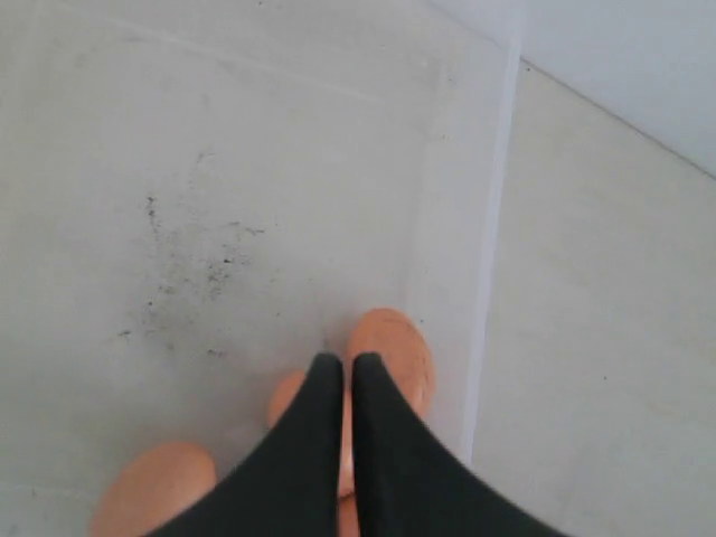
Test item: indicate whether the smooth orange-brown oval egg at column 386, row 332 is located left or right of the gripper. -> Right, no doubt.
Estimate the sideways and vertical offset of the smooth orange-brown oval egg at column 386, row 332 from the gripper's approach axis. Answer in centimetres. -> You'd move 1.6 cm to the right and 5.6 cm down.
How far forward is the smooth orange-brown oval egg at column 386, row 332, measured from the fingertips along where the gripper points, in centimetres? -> Around 12.6 cm to go.
